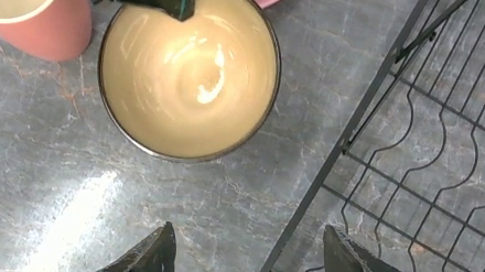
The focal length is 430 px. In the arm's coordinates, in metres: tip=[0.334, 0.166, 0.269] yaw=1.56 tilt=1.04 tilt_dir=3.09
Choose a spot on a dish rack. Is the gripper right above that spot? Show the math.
Dish rack: at (466, 171)
Where the gripper would land: (232, 247)
Offset right in the image ~ 0.226 m
Offset up in the image ~ 0.071 m
Image right, in the arm's axes = (cos(yaw), sin(yaw)) = (cos(1.56), sin(1.56)) = (0.011, 1.000)
Image up, in the arm's axes = (-sin(yaw), cos(yaw)) = (-1.000, 0.011)
Move = offset right * image right + offset up * image up = 0.226 * (0.011, 1.000) + 0.071 * (-1.000, 0.011) = (-0.069, 0.227) m
Target = tip + move = (0.334, 0.166) + (-0.069, 0.227) = (0.265, 0.393) m
Length of the move = sqrt((-0.069)**2 + 0.227**2) = 0.237 m
Lined up (within 0.02 m)? 0.237 >= 0.02, so no
